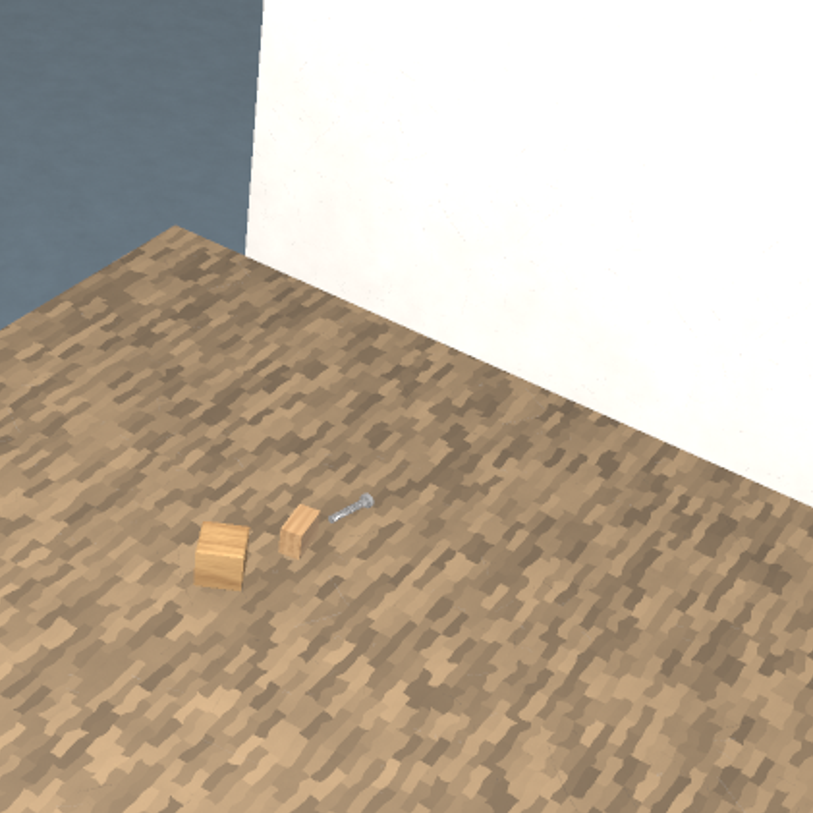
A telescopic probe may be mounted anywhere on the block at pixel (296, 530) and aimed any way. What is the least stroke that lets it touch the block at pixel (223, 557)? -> approx. 0.026 meters
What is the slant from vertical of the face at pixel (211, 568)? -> approx. 0°
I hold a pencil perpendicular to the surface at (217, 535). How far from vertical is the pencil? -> approx. 0°
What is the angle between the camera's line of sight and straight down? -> approx. 54°
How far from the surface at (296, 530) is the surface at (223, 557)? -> approx. 0.068 meters
